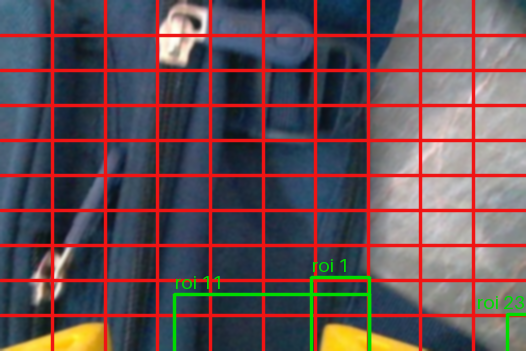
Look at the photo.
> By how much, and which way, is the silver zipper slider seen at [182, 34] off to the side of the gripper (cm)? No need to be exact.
Left 1 cm
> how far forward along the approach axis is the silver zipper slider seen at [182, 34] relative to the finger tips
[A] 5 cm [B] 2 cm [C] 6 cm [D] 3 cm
A
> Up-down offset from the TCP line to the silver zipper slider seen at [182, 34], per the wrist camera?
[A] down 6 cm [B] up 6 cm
B
